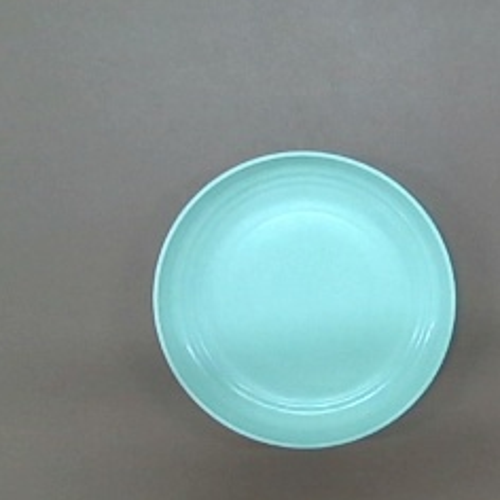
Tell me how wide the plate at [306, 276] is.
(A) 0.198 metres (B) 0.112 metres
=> A
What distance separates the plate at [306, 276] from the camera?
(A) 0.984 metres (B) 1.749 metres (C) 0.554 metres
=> C
